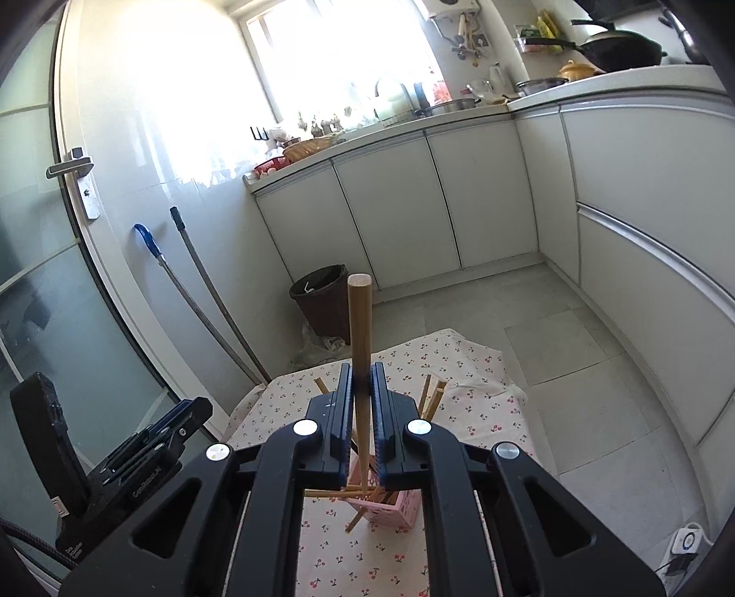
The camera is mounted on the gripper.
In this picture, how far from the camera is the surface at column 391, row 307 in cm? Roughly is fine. 136 cm, roughly.
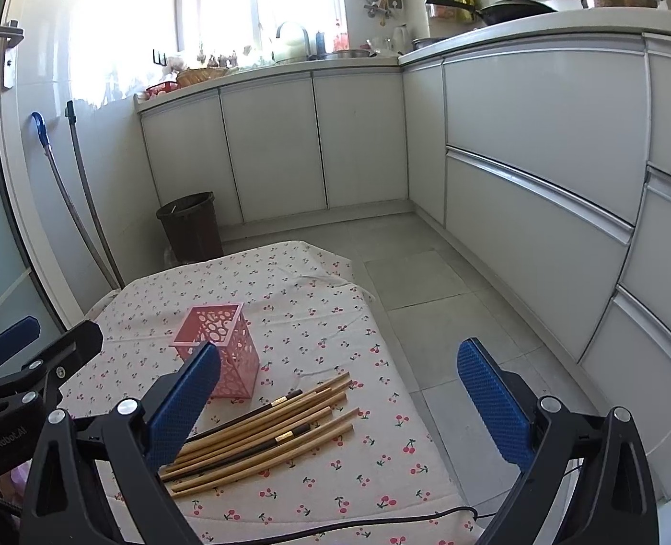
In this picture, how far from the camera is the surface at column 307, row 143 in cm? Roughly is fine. 120 cm, roughly.
